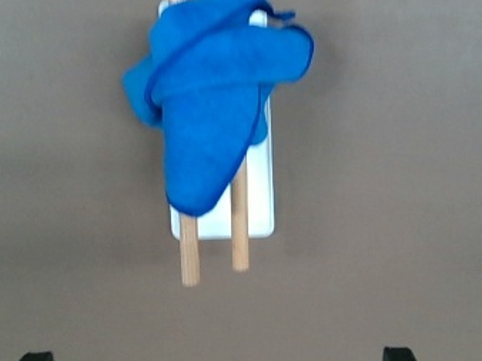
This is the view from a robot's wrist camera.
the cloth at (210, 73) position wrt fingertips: 1.0 inches left, 3.8 inches up, 10.3 inches forward.
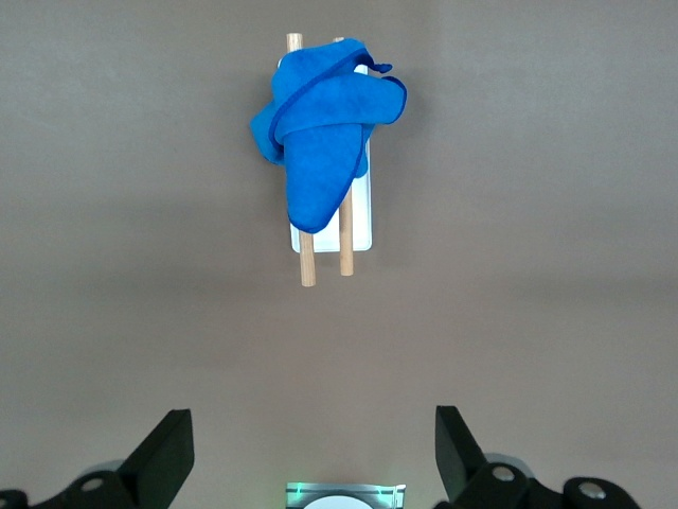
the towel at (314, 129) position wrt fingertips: 0.6 inches left, 6.4 inches up, 9.0 inches forward.
